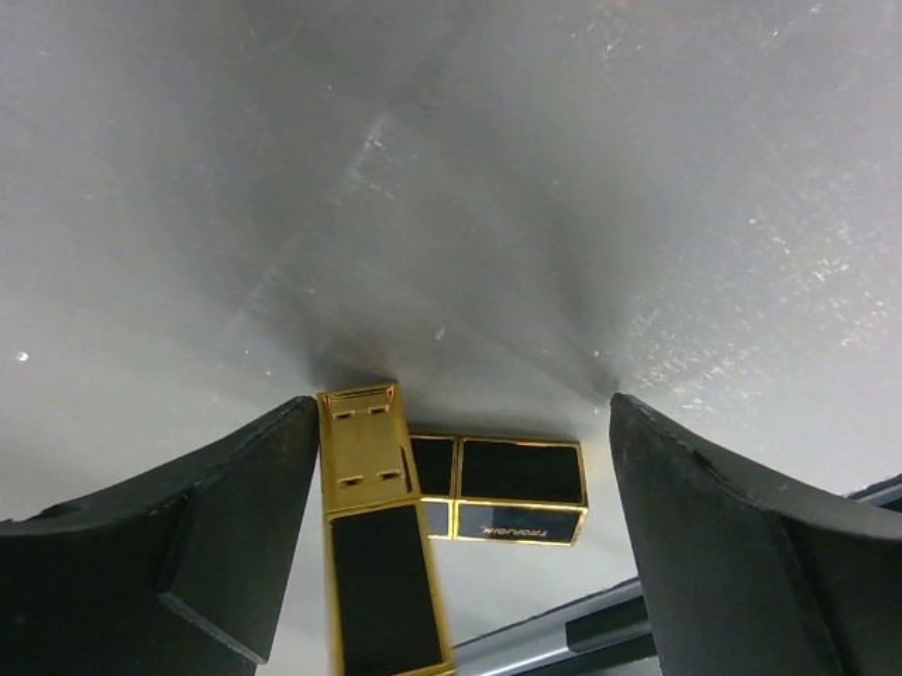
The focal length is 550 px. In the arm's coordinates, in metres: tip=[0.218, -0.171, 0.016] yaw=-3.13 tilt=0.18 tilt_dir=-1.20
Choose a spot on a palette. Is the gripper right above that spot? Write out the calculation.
Palette: pixel (501, 486)
Spot straight below the gripper: (463, 392)
Gap right in the image ~ 0.011 m
Gap up in the image ~ -0.021 m
Image right, in the arm's axes = (cos(yaw), sin(yaw)) = (cos(-3.13), sin(-3.13)) = (-1.000, -0.012)
Image up, in the arm's axes = (-sin(yaw), cos(yaw)) = (0.012, -1.000)
Move = gap right * image right + gap up * image up = 0.011 * (-1.000, -0.012) + (-0.021) * (0.012, -1.000) = (-0.011, 0.021) m
New position = tip + move = (0.218, -0.171) + (-0.011, 0.021) = (0.207, -0.150) m
Length of the move = sqrt((-0.011)**2 + 0.021**2) = 0.024 m
Lined up (within 0.02 m)? 0.024 >= 0.02, so no
